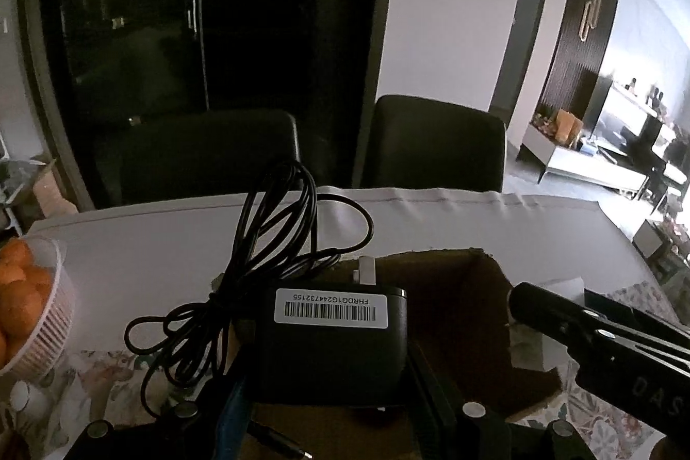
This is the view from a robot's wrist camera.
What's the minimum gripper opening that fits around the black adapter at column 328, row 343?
Approx. 0.051 m.
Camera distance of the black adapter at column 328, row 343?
Approx. 0.102 m.
